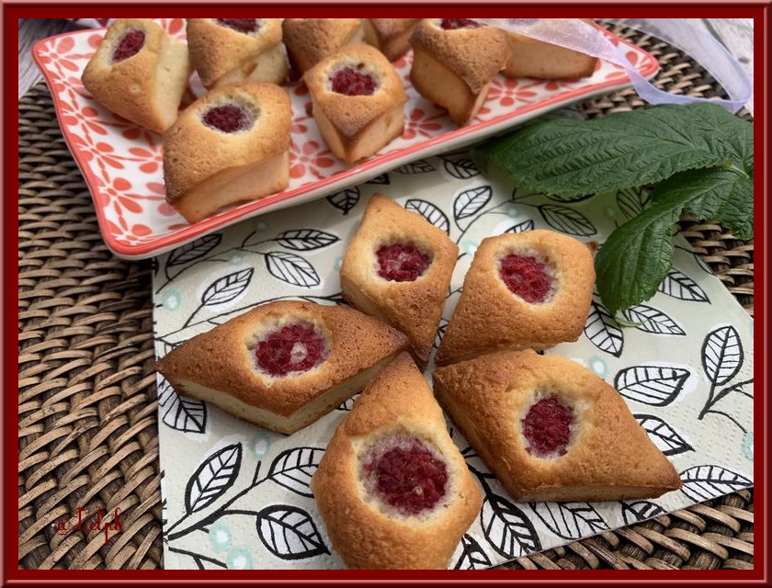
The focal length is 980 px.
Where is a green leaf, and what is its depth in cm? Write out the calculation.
Pixel: (622, 150)
Edges: (479, 161), (752, 133)
Size in the image = √((752 − 479)² + (161 − 133)²) = 274 px
Actual size ≈ 8.8 cm
Depth = focal length × actual size / size in the image = 980 × 8.8 / 274 = 31.5 cm
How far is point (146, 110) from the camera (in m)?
0.33
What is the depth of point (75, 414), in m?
0.28
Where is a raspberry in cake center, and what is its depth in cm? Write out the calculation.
Pixel: (405, 474)
Edges: (368, 454), (444, 495)
Size in the image = √((444 − 368)² + (495 − 454)²) = 86 px
Actual size ≈ 2.2 cm
Depth = focal length × actual size / size in the image = 980 × 2.2 / 86 = 25.1 cm
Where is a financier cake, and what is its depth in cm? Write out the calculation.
Pixel: (282, 361)
Edges: (166, 378), (407, 344)
Size in the image = √((407 − 166)² + (378 − 344)²) = 243 px
Actual size ≈ 6.8 cm
Depth = focal length × actual size / size in the image = 980 × 6.8 / 243 = 27.4 cm
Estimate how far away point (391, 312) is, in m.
0.28
